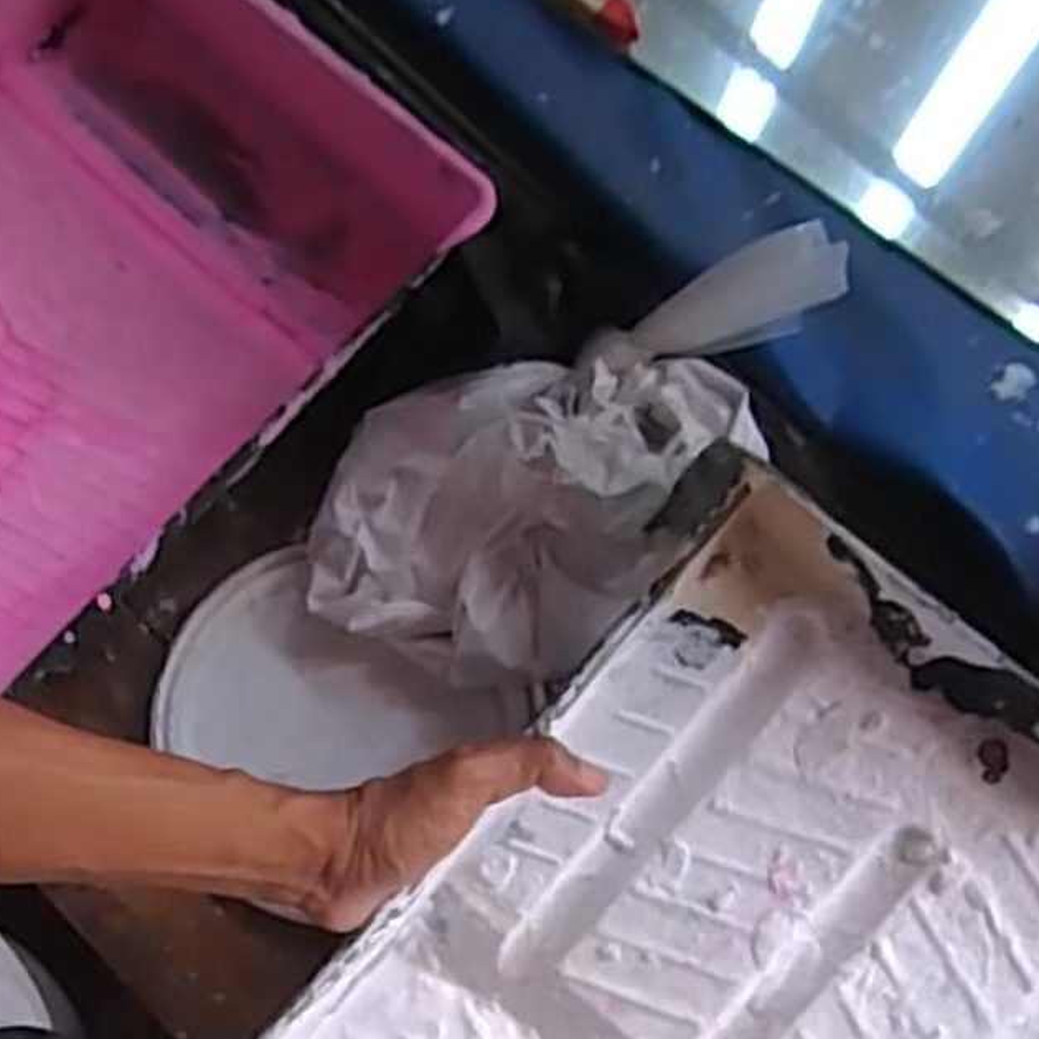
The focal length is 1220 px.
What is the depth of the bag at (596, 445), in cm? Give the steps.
Opposite edges: (806, 221), (426, 666)
Real size ≈ 26.2 cm
Size in pixels = √((806 − 426)² + (666 − 221)²) = 585 px
Depth = focal length × real size / size in pixels = 1220 × 26.2 / 585 = 54.6 cm
